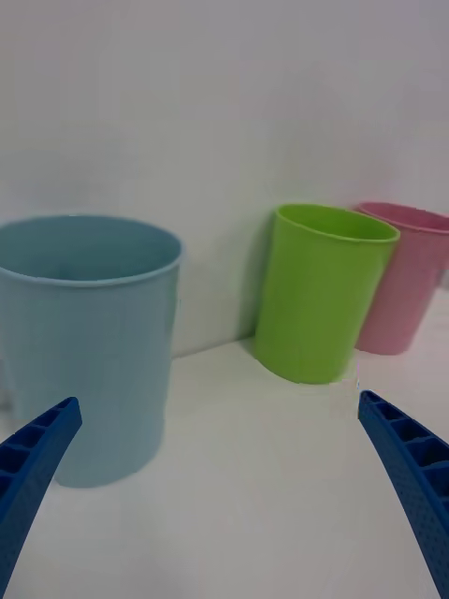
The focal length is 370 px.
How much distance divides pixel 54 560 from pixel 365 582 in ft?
0.842

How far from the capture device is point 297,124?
1.563 ft

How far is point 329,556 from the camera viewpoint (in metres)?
0.321

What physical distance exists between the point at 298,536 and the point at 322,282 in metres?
0.273

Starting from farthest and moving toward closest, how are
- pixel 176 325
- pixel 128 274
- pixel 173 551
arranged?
1. pixel 176 325
2. pixel 128 274
3. pixel 173 551

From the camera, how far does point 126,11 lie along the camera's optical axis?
32.7 cm

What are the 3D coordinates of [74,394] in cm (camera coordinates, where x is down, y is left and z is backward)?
(7.5, 11.9, -29.4)

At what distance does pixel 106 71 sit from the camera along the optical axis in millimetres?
338

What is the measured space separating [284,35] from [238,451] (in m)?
0.474

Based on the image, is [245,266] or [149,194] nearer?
[149,194]

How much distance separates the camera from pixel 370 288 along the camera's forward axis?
18.87 inches

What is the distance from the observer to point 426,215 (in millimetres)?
624

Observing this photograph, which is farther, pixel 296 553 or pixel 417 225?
pixel 417 225

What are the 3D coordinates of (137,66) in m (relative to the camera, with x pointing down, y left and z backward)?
(-0.225, 0.082, -0.350)

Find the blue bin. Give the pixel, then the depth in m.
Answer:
[90,342], 0.273 m

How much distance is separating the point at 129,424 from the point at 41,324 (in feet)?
0.427

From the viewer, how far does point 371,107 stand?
0.532m

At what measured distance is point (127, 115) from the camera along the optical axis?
36.4 centimetres
